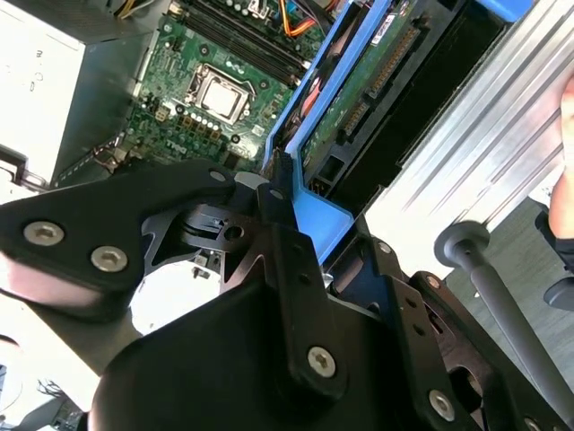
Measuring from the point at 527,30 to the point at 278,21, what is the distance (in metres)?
0.28

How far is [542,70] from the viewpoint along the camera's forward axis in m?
0.41

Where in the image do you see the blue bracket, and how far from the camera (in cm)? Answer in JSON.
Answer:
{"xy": [318, 221], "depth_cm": 12.8}

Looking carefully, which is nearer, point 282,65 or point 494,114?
point 282,65

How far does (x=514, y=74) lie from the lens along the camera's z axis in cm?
41.5

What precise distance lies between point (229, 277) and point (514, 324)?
481 millimetres

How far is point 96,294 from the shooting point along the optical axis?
6.2 centimetres

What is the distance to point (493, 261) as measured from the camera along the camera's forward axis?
5.149ft

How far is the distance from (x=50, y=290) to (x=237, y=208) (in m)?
0.06

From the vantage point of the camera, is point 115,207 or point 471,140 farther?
point 471,140

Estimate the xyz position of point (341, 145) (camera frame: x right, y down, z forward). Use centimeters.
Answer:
(2.0, -2.5, 13.1)

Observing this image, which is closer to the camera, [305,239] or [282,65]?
[305,239]

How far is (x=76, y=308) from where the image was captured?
63 millimetres

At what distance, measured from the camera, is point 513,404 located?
8.1cm

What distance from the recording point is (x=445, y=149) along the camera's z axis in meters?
0.46

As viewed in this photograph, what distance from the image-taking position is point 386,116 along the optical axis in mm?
125

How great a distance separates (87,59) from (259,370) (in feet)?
0.97

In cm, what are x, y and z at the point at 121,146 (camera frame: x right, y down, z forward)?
(-20.7, -8.4, 44.4)
